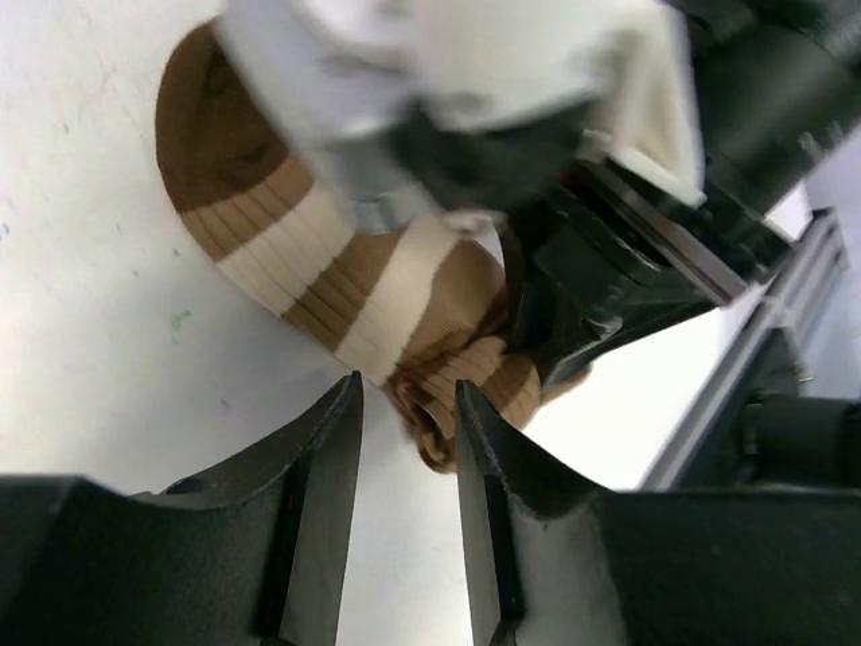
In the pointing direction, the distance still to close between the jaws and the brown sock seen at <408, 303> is 54 mm.
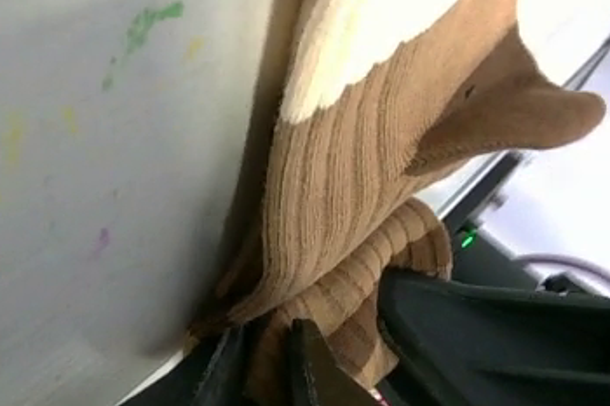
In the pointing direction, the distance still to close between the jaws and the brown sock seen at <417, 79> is 27 mm.
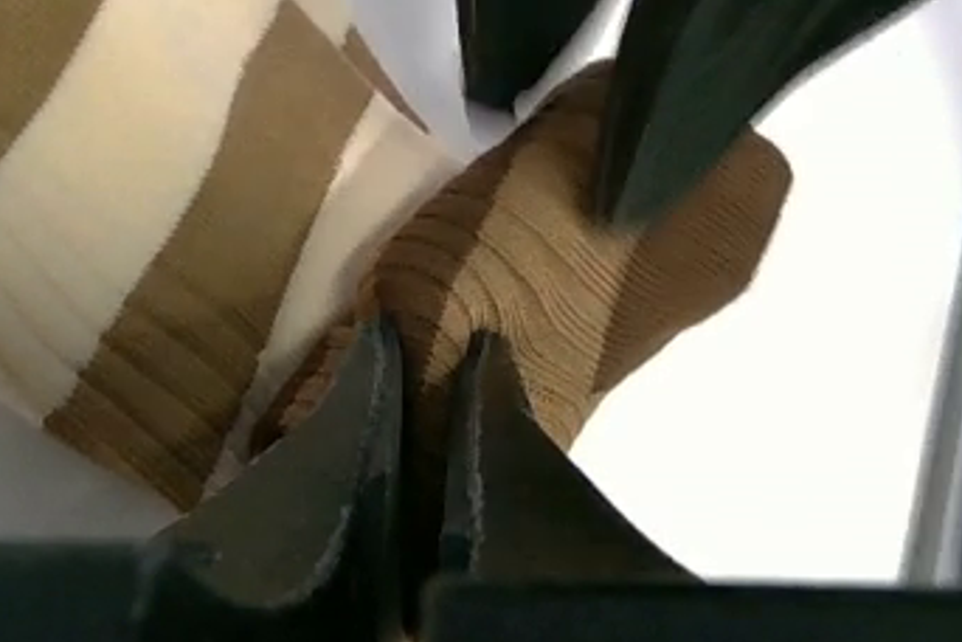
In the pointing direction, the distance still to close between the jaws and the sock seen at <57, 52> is 27 mm.
